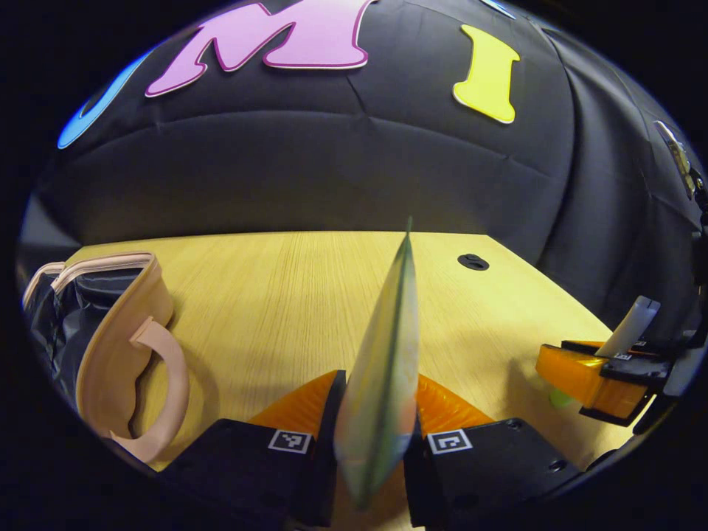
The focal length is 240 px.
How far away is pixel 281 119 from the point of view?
0.911 feet

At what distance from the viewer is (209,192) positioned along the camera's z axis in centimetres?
32.8

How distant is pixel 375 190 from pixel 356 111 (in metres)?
0.154

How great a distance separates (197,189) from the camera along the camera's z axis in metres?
0.316

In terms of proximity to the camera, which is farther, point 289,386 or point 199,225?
point 199,225

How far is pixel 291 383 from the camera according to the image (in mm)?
162

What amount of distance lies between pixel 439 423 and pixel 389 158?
1.252 ft

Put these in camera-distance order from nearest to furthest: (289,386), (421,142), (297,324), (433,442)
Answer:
1. (433,442)
2. (289,386)
3. (297,324)
4. (421,142)

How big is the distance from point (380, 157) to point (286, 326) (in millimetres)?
306

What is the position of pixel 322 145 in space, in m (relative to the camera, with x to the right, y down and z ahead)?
(-0.052, -0.210, 0.320)

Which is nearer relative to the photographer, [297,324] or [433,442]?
[433,442]

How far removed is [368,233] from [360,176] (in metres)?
0.122

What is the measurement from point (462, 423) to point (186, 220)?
1.590 ft

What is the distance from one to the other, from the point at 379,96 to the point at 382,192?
18.6cm

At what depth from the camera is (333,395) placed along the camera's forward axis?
0.312 feet

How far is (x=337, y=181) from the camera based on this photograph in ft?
1.173

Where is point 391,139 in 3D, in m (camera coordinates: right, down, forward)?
(0.054, -0.224, 0.318)

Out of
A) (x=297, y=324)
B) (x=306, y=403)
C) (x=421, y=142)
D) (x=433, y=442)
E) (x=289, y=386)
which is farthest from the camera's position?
(x=421, y=142)

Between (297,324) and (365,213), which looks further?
(365,213)

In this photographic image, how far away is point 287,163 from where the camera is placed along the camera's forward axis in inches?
13.05

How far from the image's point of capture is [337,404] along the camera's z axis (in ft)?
0.285

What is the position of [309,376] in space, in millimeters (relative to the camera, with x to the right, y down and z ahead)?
(-38, 102, 171)

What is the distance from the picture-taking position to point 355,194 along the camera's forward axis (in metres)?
0.373
